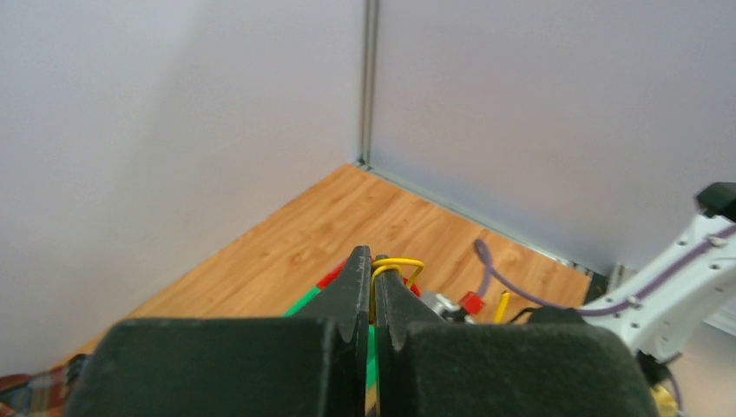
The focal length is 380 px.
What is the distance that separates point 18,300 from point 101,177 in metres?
0.210

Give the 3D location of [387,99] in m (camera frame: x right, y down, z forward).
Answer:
(0.035, -0.305, 1.013)

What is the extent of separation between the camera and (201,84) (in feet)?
2.085

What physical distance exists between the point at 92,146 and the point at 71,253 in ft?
0.573

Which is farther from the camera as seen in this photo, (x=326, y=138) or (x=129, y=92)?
(x=326, y=138)

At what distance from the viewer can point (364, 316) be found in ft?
0.280

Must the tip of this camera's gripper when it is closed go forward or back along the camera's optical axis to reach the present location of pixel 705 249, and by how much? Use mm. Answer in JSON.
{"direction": "forward", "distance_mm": 223}

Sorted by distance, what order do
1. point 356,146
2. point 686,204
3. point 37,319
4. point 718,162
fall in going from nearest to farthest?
point 37,319 → point 718,162 → point 686,204 → point 356,146

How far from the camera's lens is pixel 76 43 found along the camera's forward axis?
471 mm

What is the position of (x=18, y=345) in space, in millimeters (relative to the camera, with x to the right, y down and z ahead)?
(-547, 204, 570)

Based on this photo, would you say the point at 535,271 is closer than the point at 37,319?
No

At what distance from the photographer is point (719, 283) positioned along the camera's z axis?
380 millimetres

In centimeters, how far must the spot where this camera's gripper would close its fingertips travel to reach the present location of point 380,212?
81.8

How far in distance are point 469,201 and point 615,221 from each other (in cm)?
35.0

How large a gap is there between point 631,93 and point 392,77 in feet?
1.736

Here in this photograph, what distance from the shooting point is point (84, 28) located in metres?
0.471

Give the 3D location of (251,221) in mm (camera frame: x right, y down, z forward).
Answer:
(-291, 20, 884)

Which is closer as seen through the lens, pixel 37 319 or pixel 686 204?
pixel 37 319

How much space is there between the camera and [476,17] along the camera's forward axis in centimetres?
77.5

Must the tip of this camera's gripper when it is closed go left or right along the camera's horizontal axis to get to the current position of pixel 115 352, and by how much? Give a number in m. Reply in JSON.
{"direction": "left", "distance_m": 0.022}

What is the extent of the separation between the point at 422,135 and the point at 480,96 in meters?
0.199

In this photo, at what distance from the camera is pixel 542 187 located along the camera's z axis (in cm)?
88.5

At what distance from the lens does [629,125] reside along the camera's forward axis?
0.714m

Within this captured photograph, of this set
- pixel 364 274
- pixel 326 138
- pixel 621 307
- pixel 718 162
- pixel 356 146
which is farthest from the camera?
pixel 356 146

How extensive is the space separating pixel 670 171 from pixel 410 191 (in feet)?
2.024

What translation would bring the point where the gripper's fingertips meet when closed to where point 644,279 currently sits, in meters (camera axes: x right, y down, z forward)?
(0.292, 0.054, 0.251)

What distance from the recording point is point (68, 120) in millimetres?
499
